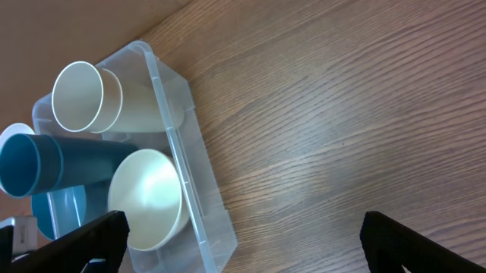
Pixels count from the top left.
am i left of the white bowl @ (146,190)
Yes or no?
No.
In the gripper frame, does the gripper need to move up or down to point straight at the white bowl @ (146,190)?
Down.
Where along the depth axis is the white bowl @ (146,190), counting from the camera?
18.8 inches.
